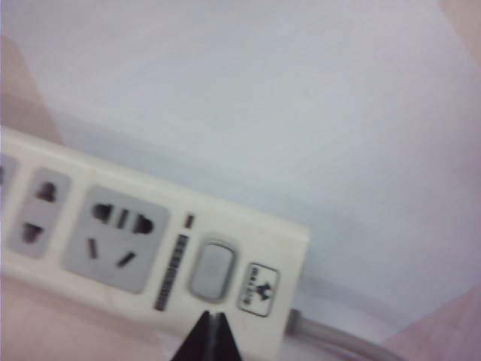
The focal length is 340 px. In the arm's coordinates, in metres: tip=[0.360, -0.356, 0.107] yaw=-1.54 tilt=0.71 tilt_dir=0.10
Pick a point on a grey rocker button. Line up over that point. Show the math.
Grey rocker button: pixel (209, 271)
Where the gripper would land: (227, 300)
Offset right in the picture ≈ -0.007 m
Offset up in the picture ≈ 0.010 m
Picture right, in the arm's axes = (cos(yaw), sin(yaw)) = (cos(-1.54), sin(-1.54)) = (0.031, -1.000)
Picture up, in the arm's axes = (-sin(yaw), cos(yaw)) = (1.000, 0.031)
Move = offset right × picture right + offset up × picture up = -0.007 × (0.031, -1.000) + 0.010 × (1.000, 0.031) = (0.010, 0.007) m
Goal = tip + move = (0.360, -0.356) + (0.010, 0.007) = (0.370, -0.349) m
Length of the move = √(0.010² + 0.007²) = 0.012 m
Lined up already (within 0.02 m)? 0.012 < 0.02, so yes
